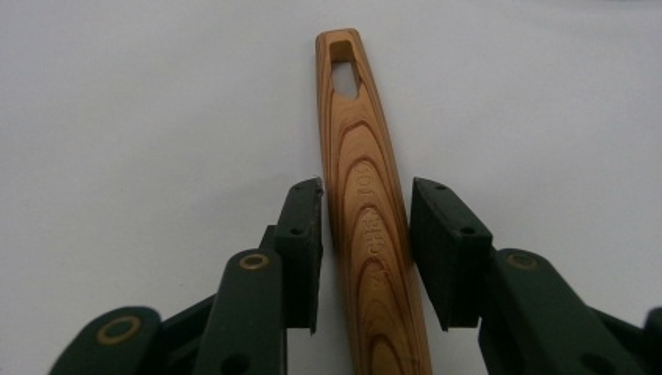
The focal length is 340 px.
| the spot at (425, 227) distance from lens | 8 centimetres. |
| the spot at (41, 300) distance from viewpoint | 11 centimetres. |
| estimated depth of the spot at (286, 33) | 13 centimetres. |
